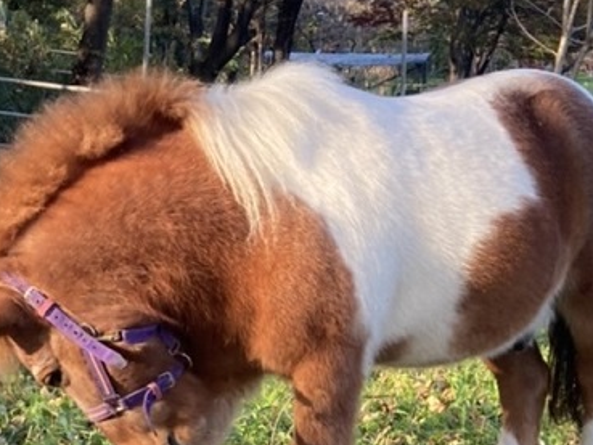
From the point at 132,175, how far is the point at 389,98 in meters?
1.15

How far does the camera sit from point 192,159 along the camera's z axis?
9.87ft

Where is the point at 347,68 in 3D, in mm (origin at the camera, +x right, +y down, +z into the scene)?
(1568, -4720, 32144)

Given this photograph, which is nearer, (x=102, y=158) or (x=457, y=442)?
(x=102, y=158)

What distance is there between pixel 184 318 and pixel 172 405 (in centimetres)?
25

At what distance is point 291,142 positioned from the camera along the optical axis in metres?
3.10

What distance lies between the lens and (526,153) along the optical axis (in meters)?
3.70

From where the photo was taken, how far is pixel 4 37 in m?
16.6

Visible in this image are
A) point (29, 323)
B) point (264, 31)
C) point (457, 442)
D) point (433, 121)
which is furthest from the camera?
point (264, 31)

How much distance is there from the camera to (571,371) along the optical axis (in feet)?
13.6

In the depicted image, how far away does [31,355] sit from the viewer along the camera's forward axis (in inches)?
113

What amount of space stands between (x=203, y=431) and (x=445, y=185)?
3.67ft

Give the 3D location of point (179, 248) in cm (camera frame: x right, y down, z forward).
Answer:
(-33, 7, 289)

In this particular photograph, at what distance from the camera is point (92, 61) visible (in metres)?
15.0

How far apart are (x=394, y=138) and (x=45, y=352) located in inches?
51.5

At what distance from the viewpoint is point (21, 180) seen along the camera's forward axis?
2.99 metres

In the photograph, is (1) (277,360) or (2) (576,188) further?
(2) (576,188)

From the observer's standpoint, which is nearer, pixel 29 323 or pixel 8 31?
pixel 29 323

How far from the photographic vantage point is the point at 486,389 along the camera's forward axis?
16.6 feet

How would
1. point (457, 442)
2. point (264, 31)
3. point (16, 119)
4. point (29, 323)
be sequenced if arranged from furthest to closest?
point (264, 31)
point (16, 119)
point (457, 442)
point (29, 323)

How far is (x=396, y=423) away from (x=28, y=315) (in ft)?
7.09

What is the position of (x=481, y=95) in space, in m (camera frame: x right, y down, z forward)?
(0.68, -0.46, 3.86)

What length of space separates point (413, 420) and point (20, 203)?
2.23m
